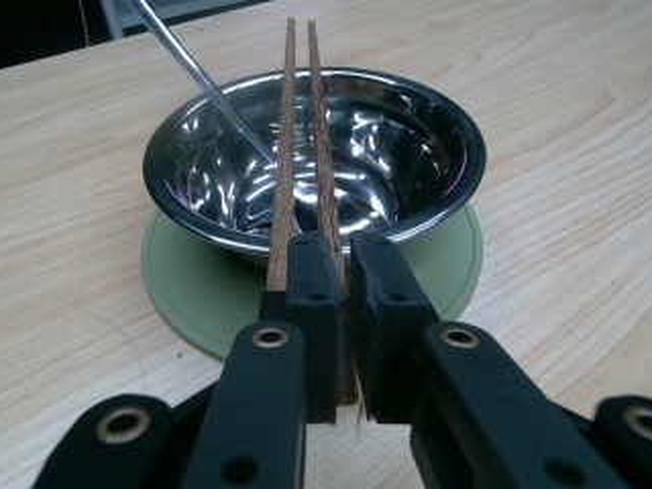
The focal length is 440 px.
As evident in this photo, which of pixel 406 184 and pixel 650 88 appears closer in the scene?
pixel 406 184

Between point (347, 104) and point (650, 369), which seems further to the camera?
point (347, 104)

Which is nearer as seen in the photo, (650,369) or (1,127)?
(650,369)

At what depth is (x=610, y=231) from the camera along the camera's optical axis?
217 mm

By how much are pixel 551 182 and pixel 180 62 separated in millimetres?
201

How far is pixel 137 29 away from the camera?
5.056ft

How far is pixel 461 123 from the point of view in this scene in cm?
18.9

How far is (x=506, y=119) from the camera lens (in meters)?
0.291

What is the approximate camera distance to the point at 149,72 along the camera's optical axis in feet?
1.151

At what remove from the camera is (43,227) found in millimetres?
219

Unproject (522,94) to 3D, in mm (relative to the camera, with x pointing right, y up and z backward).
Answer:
(135, 103, -314)

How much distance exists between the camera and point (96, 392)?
0.513 feet

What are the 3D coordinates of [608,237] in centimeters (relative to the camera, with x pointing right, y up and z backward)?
(13.0, 0.3, -21.4)

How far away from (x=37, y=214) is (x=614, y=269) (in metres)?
0.282

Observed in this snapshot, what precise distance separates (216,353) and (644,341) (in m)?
0.162

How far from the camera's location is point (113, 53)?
37.9 centimetres

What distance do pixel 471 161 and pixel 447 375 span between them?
0.400ft

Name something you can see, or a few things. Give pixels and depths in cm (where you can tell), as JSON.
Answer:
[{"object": "chopsticks", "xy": [288, 149]}, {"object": "steel bowl", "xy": [432, 123], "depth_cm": 20.4}]
